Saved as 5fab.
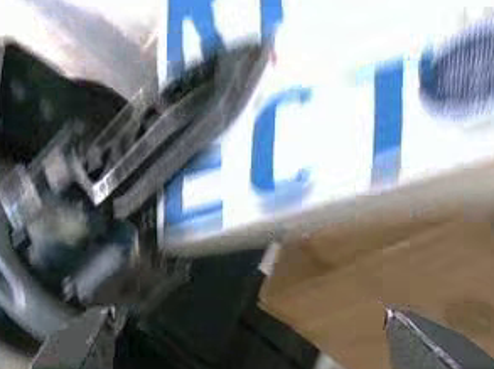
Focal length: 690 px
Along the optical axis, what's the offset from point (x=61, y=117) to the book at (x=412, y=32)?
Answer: around -0.076m
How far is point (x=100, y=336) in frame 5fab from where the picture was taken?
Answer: around 0.096m
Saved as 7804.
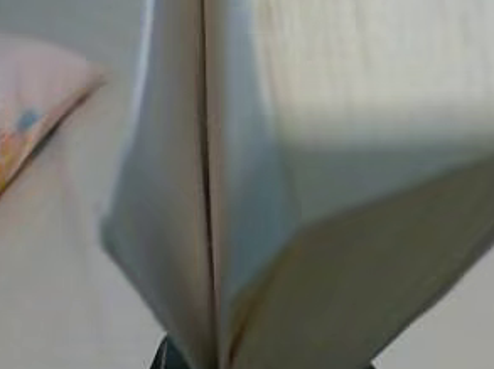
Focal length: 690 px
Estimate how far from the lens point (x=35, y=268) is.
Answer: around 0.572m
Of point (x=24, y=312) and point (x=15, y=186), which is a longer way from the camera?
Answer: point (x=15, y=186)
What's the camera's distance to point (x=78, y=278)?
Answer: around 0.551m
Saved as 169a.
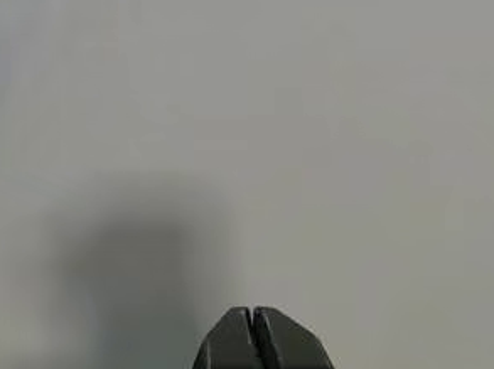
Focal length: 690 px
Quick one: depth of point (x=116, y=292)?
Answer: around 0.255m
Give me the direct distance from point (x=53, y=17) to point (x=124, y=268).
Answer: around 0.116m
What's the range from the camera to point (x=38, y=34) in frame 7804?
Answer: around 0.877m
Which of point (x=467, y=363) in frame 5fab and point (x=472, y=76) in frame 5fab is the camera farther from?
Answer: point (x=472, y=76) in frame 5fab
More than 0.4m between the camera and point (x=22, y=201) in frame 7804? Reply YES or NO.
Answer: YES
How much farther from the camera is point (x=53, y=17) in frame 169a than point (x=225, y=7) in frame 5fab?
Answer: 0.067m
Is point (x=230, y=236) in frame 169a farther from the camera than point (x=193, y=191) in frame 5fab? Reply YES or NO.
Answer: YES
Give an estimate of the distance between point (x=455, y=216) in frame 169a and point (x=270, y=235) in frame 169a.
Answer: around 0.067m
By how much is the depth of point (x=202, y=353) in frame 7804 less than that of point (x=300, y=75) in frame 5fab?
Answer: 0.133m
